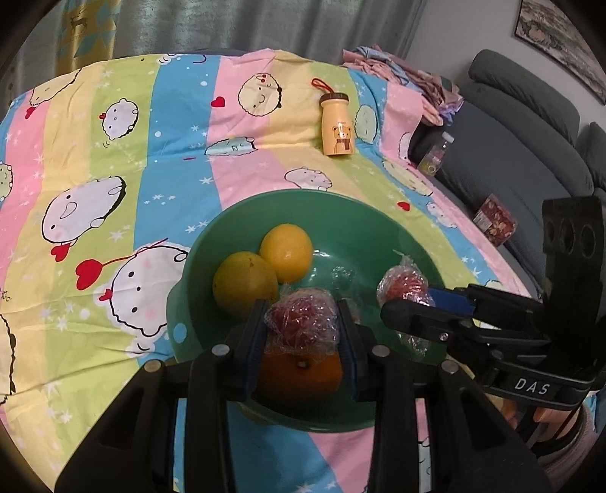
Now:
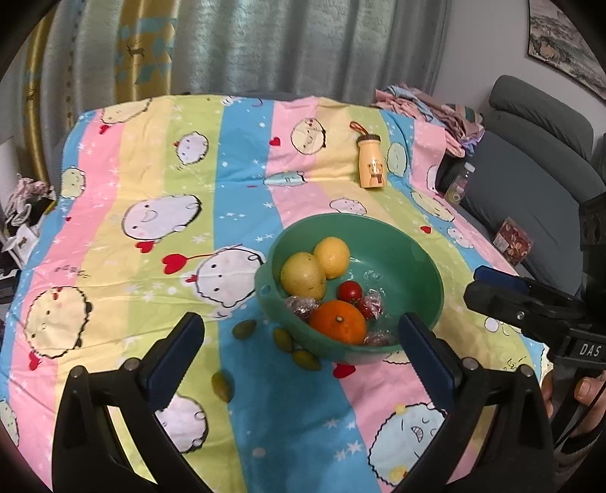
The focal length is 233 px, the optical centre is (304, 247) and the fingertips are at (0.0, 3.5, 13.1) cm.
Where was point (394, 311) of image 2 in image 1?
[374, 319]
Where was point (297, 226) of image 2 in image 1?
[237, 210]
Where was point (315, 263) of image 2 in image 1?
[261, 269]
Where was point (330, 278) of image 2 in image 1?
[286, 282]
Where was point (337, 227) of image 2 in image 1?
[293, 208]
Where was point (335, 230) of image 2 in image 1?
[291, 213]
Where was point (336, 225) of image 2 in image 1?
[293, 206]
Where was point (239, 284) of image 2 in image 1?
[163, 300]
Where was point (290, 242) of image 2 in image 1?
[225, 234]
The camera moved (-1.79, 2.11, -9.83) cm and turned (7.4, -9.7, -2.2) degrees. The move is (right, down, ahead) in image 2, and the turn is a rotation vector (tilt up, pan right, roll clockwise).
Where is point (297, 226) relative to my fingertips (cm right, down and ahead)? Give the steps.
Match in image 1: (237, 210)
Lens distortion: too large to triangulate
Estimated depth ~ 29.3 cm
Right of the camera = (x - centre x) * depth / focal length = (297 - 304) * 29.3 / 233 = -0.9 cm
Down from the camera = (y - centre y) * depth / focal length = (226 - 247) * 29.3 / 233 = -2.6 cm
From the fingertips = (right, down, depth) - fingertips = (-0.9, -2.6, 29.3) - (0.0, 3.5, 13.1) = (-0.9, -6.1, 16.2) cm
Between the fingers? no
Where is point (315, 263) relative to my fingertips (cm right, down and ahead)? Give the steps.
Match in image 1: (261, 269)
Lens distortion: small
With the camera's turn undone = (261, 269) rotated by (-7.4, 9.7, 2.2) degrees = (299, 298)
Shift in y = 298 - 263 = 35 px
Pixels from centre = 298 - 247 = 51 px
Depth = (focal length * move down - pixels from centre * move ahead) / shift = (233 * 2.11 - 51 * (-9.83)) / 35 = (491.63 - (-501.33)) / 35 = 992.96 / 35 = 28.4 cm
Right of the camera = (x - centre x) * depth / focal length = (315 - 304) * 28.4 / 233 = 1.3 cm
Down from the camera = (y - centre y) * depth / focal length = (263 - 247) * 28.4 / 233 = 2.0 cm
From the fingertips = (right, down, depth) - fingertips = (1.3, 2.0, 28.4) - (0.0, 3.5, 13.1) = (1.3, -1.5, 15.3) cm
Between the fingers? no
